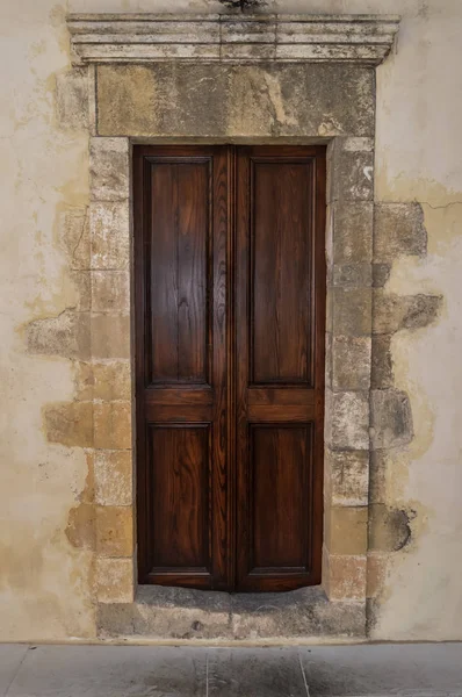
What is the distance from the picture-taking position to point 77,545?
3.06 meters

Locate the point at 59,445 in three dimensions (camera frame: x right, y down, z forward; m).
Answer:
(-0.82, 0.46, 3.03)

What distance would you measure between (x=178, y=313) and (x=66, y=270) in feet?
1.84

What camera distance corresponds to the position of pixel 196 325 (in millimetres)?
3119

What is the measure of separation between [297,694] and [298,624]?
39 centimetres

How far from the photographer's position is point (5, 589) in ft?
10.1

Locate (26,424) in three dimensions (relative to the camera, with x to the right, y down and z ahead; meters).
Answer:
(-0.97, 0.36, 3.03)

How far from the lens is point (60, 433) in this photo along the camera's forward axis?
3029mm

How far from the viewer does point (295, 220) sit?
3.08 m

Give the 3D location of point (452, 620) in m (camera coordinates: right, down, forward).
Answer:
(1.07, 1.32, 3.09)

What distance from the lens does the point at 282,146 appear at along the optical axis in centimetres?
303

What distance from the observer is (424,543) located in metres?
3.07

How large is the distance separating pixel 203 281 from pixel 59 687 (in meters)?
1.92

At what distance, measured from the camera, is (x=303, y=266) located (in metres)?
3.11

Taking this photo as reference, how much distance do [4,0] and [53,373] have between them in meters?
1.69

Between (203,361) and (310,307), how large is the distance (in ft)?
1.93

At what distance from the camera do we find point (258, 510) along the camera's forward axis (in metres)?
3.19

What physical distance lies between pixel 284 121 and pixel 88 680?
103 inches
